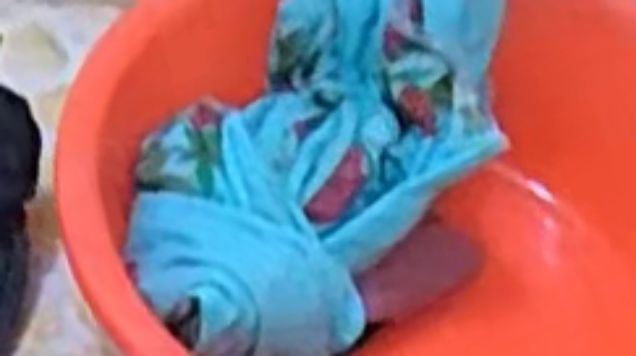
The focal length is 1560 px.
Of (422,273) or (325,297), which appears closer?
(325,297)

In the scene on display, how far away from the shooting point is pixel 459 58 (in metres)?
0.878

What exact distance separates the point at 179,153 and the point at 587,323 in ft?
0.820

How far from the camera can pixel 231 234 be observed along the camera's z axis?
77.7 centimetres

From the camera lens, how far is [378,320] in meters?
0.902

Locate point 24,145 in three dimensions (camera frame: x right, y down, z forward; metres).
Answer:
(-0.166, -0.019, 0.879)

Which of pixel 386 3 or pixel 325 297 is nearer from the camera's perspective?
pixel 325 297

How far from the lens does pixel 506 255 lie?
945 millimetres

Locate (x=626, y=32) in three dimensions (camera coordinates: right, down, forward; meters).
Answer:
(0.177, -0.083, 0.931)

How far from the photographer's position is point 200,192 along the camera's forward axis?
2.701ft

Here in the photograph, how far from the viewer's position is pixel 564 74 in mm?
940

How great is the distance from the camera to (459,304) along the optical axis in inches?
37.07

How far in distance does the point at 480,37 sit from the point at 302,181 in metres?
0.139

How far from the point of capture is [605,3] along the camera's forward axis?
36.72 inches

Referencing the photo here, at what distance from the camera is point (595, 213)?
0.936 meters

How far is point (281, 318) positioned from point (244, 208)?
0.070m

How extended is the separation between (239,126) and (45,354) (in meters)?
0.170

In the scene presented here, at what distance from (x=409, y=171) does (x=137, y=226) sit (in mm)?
155

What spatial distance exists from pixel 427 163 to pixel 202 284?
0.557 feet

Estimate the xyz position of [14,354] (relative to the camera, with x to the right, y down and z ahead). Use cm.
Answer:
(-17.0, 9.9, 86.1)
